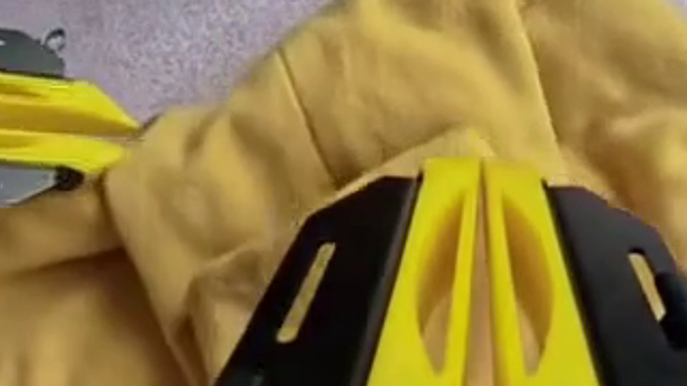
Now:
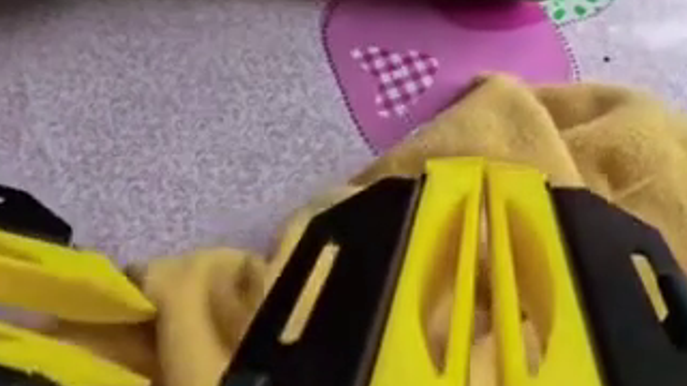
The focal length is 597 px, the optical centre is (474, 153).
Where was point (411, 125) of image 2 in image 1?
out of view
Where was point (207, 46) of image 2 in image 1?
out of view
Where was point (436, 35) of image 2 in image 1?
out of view
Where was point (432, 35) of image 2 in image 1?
out of view
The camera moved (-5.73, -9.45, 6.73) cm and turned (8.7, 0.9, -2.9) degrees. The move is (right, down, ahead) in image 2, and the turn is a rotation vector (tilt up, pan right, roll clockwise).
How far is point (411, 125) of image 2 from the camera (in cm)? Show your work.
Same point in image 1: out of view, so can't triangulate
Depth by eye ≈ 33.4 cm
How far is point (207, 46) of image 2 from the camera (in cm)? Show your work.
Same point in image 1: out of view, so can't triangulate
Depth by eye ≈ 34.0 cm
